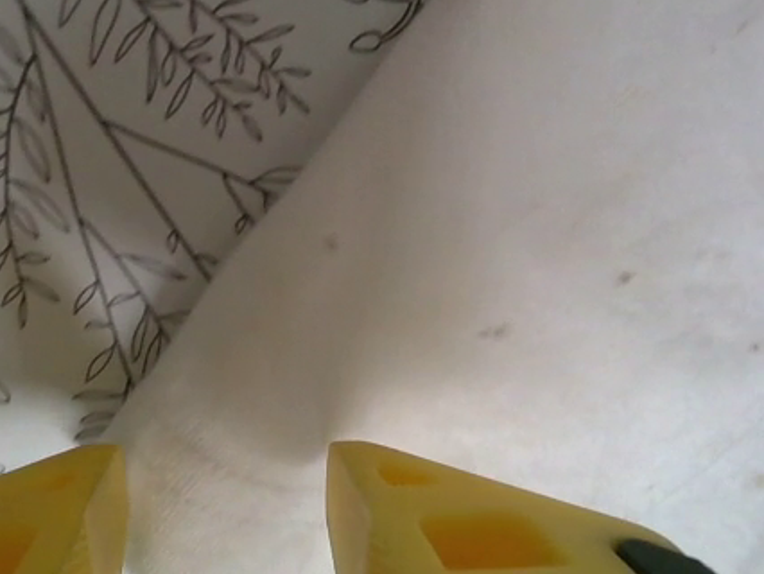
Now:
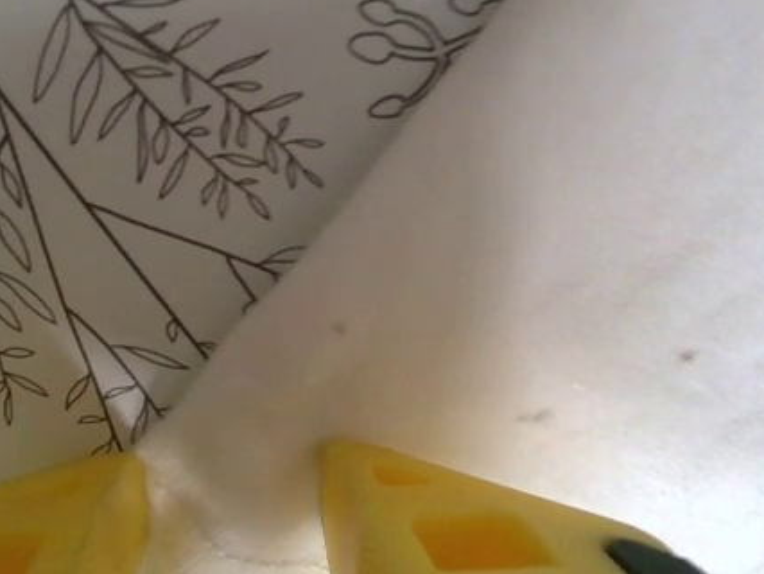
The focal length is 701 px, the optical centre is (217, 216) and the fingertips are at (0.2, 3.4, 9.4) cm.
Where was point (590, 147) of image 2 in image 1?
[543, 83]
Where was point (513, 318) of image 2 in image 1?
[477, 238]
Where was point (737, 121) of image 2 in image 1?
[667, 62]
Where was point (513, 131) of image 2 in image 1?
[476, 67]
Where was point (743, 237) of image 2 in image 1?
[671, 169]
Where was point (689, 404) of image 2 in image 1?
[628, 324]
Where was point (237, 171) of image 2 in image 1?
[235, 95]
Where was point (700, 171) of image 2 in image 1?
[635, 106]
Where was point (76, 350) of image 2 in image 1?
[86, 258]
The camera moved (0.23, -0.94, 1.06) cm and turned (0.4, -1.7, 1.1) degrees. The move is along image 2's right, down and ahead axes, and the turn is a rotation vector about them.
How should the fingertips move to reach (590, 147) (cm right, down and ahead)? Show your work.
In image 1: (543, 83)
Lens distortion: small
With the camera's turn undone = (543, 83) rotated by (-0.4, 1.7, -1.1) degrees = (566, 80)
Shift in y = 80 - 147 = -67 px
Pixels from centre = 80 - 216 = -136 px
Depth = (focal length * move down - pixels from centre * move ahead) / shift = (701 * (-0.94) - (-136) * 1.06) / (-67) = (-658.94 - (-144.16)) / (-67) = -514.78 / (-67) = 7.7 cm
Right of the camera = (x - centre x) * depth / focal length = (590 - 217) * 7.7 / 701 = 4.1 cm
Down from the camera = (y - centre y) * depth / focal length = (147 - 216) * 7.7 / 701 = -0.8 cm
Offset = (right, down, depth) - fingertips = (4.1, -0.8, 7.7) - (0.2, 3.4, 9.4) = (3.9, -4.2, -1.7) cm
Between the fingers? no
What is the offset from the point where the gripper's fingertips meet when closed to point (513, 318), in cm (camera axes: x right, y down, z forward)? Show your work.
In image 1: (477, 238)
Lens distortion: small
With the camera's turn undone = (477, 238) rotated by (-0.4, 1.7, -1.1) degrees = (501, 238)
Shift in y = 238 - 318 = -80 px
Pixels from centre = 238 - 216 = 22 px
Depth = (focal length * move down - pixels from centre * move ahead) / shift = (701 * (-0.94) - 22 * 1.06) / (-80) = (-658.94 - 23.32) / (-80) = -682.26 / (-80) = 8.5 cm
Right of the camera = (x - centre x) * depth / focal length = (513 - 217) * 8.5 / 701 = 3.6 cm
Down from the camera = (y - centre y) * depth / focal length = (318 - 216) * 8.5 / 701 = 1.2 cm
Offset = (right, down, depth) - fingertips = (3.6, 1.2, 8.5) - (0.2, 3.4, 9.4) = (3.4, -2.2, -0.9) cm
Between the fingers? no
